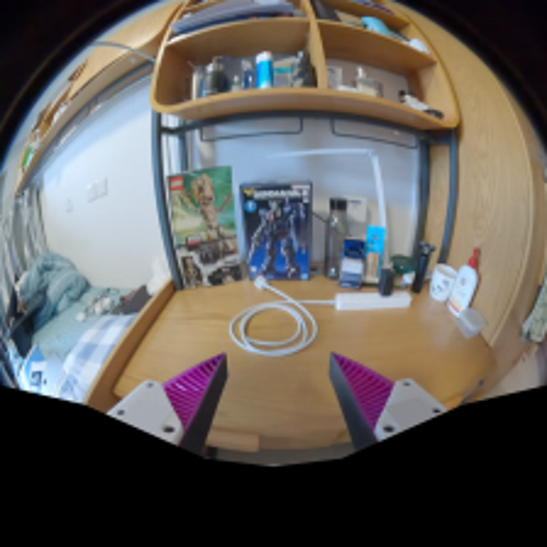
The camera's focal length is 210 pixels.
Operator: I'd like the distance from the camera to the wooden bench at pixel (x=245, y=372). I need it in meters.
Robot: Estimated at 0.375 meters.
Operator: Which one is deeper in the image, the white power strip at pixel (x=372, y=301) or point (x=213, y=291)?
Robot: Probably point (x=213, y=291).
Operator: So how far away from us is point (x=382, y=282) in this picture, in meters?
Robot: It's roughly 0.508 meters from the lens.
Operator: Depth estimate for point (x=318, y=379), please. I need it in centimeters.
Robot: It's 35.1 centimeters away.
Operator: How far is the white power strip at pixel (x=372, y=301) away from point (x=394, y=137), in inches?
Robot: Approximately 23.6 inches.
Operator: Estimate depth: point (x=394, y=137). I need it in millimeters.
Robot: Maybe 566 millimeters.
